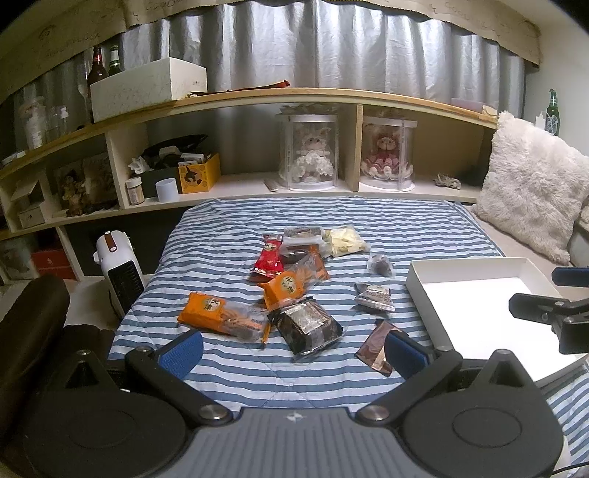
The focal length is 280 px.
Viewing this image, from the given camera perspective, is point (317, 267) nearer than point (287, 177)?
Yes

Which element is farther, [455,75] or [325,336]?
[455,75]

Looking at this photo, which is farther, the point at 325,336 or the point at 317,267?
the point at 317,267

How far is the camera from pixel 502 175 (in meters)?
0.597

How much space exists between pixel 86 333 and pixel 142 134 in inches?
27.00

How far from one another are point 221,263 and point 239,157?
2.022ft

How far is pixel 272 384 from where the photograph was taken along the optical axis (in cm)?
30.4

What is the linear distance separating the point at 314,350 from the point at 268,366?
0.064 m

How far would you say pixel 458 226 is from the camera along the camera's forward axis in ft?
2.013

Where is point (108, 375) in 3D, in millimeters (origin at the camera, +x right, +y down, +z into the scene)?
(-58, 34, 67)

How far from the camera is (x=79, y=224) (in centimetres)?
75.5

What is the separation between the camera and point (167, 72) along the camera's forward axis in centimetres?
48.5

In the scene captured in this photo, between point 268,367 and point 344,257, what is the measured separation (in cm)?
27.4

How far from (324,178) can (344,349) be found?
1.796ft

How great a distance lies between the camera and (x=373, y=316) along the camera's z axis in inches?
15.97

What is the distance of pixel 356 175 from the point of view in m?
0.717

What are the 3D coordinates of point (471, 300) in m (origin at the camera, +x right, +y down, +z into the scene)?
(0.327, 0.059, 0.425)

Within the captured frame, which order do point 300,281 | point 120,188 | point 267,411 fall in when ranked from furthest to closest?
point 120,188 → point 300,281 → point 267,411

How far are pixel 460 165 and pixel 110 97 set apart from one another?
4.133 ft

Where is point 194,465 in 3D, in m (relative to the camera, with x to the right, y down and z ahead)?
(-0.020, 0.039, 0.041)

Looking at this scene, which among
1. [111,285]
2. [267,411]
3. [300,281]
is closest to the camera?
[267,411]

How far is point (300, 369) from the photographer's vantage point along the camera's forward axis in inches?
12.75

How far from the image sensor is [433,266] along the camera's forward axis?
0.449m
